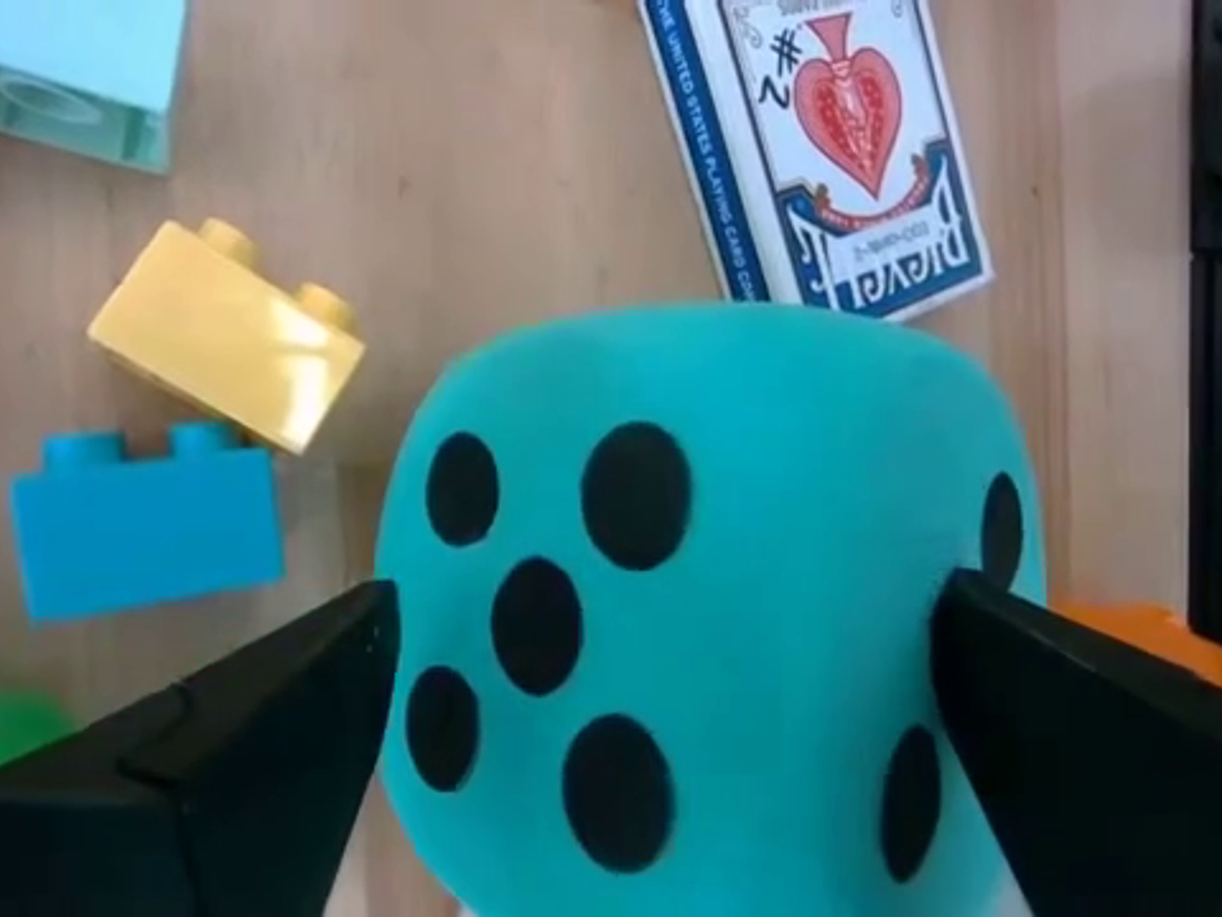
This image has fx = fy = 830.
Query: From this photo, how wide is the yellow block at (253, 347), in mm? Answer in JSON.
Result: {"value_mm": 20}
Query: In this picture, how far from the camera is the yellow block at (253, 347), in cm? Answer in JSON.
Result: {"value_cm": 11.6}
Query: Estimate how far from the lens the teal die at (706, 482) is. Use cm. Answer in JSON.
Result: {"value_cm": 8.8}
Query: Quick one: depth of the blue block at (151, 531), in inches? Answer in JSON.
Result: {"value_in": 4.4}
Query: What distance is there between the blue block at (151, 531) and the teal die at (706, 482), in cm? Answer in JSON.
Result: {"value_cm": 7.6}
